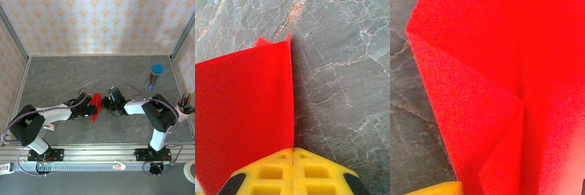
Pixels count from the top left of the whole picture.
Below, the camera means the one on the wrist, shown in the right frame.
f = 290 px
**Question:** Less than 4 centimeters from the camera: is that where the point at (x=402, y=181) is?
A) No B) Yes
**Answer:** A)

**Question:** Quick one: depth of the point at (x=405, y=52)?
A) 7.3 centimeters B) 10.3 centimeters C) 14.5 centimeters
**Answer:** B)

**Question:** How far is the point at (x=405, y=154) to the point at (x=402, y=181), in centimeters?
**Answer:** 1.0 centimeters.

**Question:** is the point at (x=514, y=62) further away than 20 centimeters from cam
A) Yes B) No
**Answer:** B)

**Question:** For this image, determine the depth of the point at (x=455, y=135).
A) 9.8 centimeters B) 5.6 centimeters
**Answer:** A)

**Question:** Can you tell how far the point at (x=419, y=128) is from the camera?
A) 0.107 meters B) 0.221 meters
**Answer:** A)

